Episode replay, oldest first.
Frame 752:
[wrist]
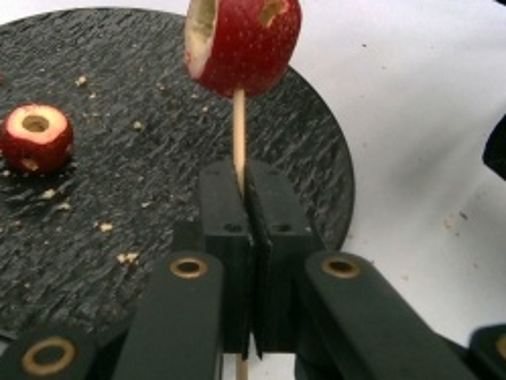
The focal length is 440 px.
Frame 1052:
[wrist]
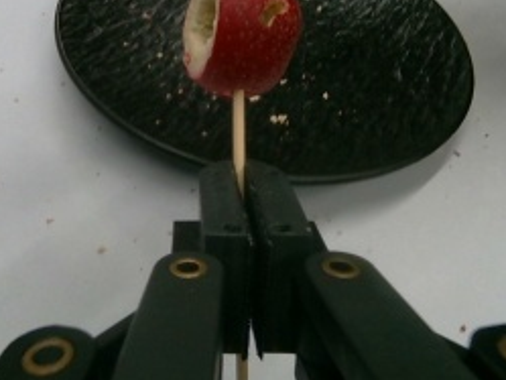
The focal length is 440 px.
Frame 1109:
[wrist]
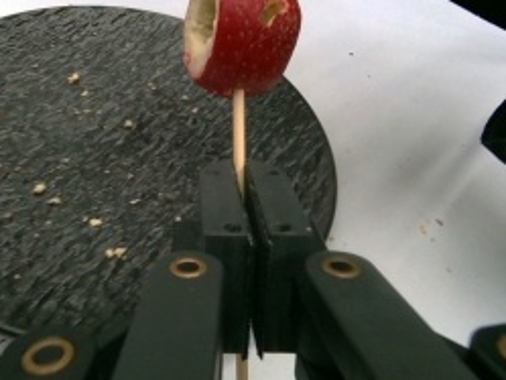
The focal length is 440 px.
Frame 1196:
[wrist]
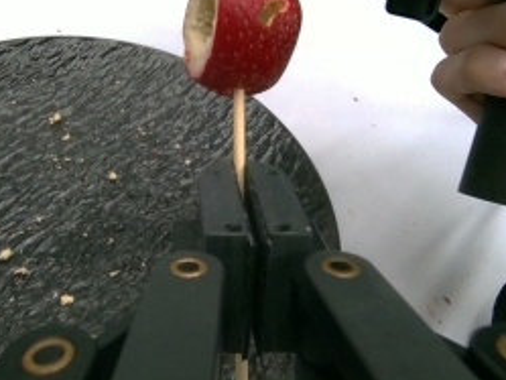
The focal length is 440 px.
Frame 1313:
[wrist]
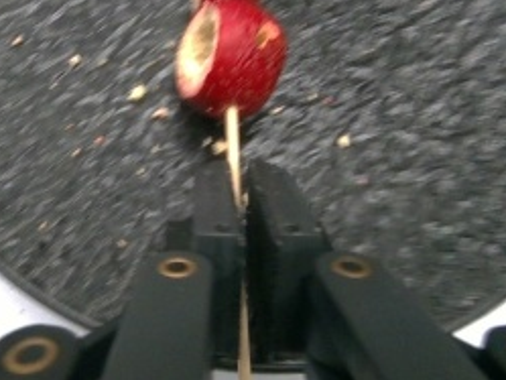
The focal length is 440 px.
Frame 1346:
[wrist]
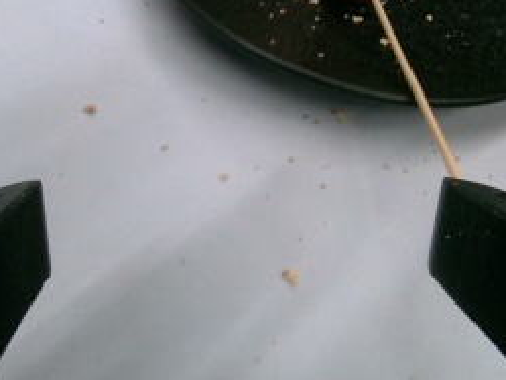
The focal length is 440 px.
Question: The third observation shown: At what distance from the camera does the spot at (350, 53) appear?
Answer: Roughly 34.5 centimetres.

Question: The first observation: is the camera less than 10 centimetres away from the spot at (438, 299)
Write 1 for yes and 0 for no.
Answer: 0

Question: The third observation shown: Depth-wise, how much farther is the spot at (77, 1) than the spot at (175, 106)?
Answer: Something like 5.4 centimetres.

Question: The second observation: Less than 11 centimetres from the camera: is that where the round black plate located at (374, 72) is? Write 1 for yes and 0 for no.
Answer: 0

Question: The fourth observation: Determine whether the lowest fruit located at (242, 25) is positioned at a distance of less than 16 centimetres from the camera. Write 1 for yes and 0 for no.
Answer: 1

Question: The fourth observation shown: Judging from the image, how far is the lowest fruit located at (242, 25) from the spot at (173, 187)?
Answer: Looks like 13.4 centimetres.

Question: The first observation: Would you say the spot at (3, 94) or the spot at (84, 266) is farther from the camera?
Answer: The spot at (3, 94), by depth.

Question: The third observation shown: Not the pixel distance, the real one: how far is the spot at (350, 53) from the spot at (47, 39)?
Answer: 22.1 centimetres

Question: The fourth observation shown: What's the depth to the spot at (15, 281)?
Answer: Close to 15.1 centimetres.

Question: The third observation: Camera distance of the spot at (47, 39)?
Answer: Approximately 23.2 centimetres.

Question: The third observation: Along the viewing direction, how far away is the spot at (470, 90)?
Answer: Estimated at 35.5 centimetres.

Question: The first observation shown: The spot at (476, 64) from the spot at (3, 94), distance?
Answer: My estimate is 33.1 centimetres.

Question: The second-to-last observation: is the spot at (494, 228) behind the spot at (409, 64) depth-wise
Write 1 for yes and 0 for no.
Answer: 0

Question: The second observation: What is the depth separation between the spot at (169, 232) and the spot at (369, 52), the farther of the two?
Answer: Approximately 7.2 centimetres.

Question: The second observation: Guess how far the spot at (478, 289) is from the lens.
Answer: Roughly 18.3 centimetres.

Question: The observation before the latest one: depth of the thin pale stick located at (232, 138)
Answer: 10.2 centimetres from the camera.

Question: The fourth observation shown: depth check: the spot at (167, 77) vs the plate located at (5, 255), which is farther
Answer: The spot at (167, 77), it's more distant.

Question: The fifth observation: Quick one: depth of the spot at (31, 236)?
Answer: About 9.8 centimetres from the camera.

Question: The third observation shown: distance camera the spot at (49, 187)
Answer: It's roughly 18.2 centimetres from the lens.

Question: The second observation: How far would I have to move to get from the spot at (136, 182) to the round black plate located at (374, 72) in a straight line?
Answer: Best guess: 13.4 centimetres.

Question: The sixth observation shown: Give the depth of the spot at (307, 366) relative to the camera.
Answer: Depth: 13.3 centimetres.

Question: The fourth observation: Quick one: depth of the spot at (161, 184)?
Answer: Roughly 20.5 centimetres from the viewpoint.

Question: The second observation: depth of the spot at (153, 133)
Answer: 16.7 centimetres or so.

